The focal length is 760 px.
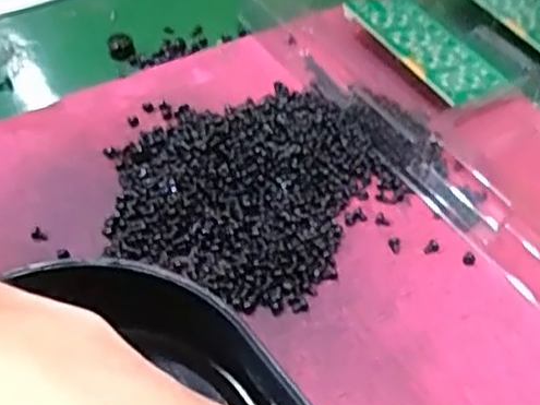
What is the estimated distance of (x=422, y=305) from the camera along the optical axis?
11.71 inches

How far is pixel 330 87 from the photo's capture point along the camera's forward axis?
376mm

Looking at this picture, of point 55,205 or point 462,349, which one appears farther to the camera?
point 55,205

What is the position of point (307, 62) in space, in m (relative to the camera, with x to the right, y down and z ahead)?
(0.019, -0.073, 0.395)

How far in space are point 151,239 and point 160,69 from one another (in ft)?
0.393

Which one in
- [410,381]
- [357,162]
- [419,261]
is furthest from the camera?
[357,162]

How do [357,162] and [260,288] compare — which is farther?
[357,162]

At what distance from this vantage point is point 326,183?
1.102ft

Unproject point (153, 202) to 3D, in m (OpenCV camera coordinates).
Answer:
(-0.050, 0.000, 0.324)

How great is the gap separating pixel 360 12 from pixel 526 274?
0.170m

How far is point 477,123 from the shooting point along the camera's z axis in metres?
0.361

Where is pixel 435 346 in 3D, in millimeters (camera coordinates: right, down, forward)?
(62, 54, 284)

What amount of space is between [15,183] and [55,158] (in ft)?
0.070

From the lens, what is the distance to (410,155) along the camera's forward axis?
34.6 centimetres

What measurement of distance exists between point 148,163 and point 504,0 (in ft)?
0.728

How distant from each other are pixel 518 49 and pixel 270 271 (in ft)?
0.616

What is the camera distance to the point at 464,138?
355mm

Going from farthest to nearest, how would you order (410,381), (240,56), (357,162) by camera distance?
1. (240,56)
2. (357,162)
3. (410,381)

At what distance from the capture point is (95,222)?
12.78 inches

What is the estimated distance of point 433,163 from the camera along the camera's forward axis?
0.342m

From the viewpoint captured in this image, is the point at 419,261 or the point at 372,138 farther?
the point at 372,138

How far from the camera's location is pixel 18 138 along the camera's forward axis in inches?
14.38

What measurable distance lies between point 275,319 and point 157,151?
10.2 cm
